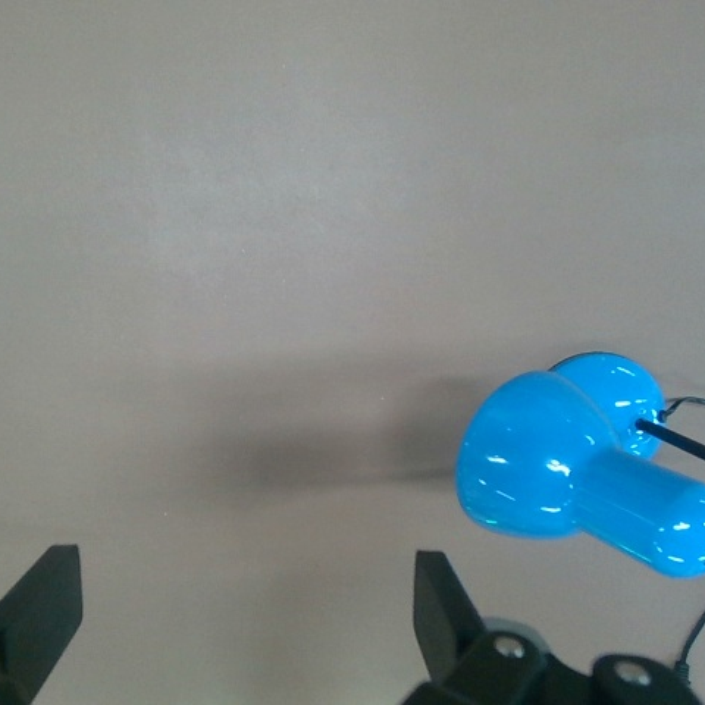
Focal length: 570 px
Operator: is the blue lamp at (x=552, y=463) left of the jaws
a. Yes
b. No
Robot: b.
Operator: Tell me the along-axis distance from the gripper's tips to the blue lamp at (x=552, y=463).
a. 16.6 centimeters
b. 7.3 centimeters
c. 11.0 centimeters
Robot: a.
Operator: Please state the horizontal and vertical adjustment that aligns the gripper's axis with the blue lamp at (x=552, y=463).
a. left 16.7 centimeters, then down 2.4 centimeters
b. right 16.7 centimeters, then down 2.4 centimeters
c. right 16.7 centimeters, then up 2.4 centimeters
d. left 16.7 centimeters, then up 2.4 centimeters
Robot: b.
